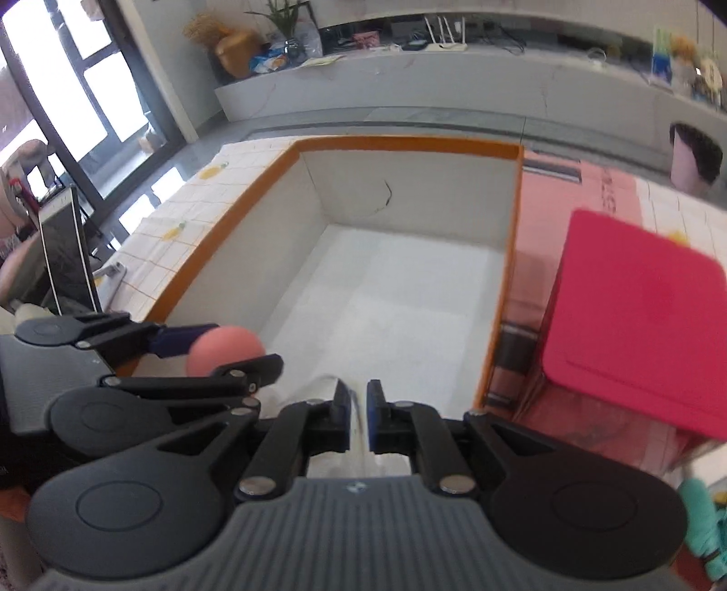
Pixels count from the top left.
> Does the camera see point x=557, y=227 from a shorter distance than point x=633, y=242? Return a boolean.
false
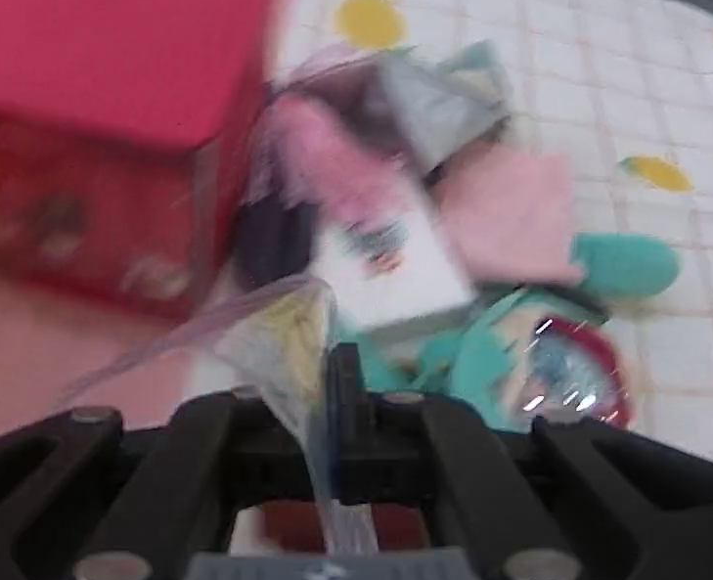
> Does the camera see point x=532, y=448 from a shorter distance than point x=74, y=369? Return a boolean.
true
